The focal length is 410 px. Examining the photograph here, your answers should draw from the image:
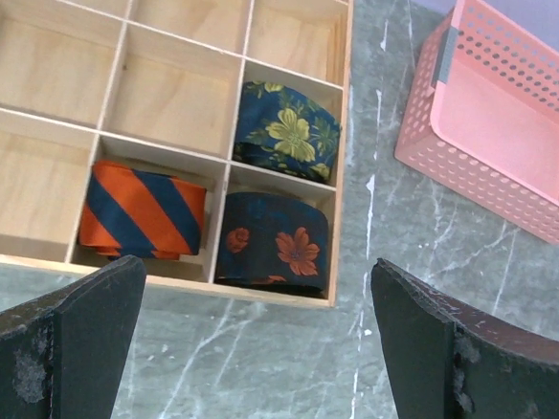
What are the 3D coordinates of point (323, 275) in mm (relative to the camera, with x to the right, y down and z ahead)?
(37, 56, 353)

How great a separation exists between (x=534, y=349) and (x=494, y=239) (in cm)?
50.8

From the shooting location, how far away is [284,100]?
36.3 cm

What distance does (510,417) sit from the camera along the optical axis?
6.3cm

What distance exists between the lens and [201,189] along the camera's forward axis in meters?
0.343

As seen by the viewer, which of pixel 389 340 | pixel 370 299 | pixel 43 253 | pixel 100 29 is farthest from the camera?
pixel 370 299

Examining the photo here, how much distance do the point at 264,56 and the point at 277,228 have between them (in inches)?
8.80

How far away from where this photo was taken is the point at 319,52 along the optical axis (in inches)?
19.17

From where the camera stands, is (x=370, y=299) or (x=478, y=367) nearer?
(x=478, y=367)

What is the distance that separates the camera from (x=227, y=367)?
1.216 ft

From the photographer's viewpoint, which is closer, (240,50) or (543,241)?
(240,50)

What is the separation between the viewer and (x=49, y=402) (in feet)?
0.281

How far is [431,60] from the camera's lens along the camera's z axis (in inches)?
19.58

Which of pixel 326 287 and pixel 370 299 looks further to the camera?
pixel 370 299

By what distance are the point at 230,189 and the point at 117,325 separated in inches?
11.20

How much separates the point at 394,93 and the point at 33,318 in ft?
1.664

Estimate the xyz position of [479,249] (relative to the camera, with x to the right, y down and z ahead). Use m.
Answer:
(0.246, 0.049, 0.511)

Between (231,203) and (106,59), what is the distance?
192 mm

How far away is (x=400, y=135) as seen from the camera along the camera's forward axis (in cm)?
49.3

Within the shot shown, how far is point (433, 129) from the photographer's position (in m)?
0.418

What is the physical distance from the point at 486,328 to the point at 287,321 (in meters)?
0.330

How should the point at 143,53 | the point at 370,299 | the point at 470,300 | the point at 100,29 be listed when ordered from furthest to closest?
the point at 470,300 > the point at 370,299 > the point at 143,53 > the point at 100,29

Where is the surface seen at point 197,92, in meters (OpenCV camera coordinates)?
(-0.083, -0.119, 0.419)
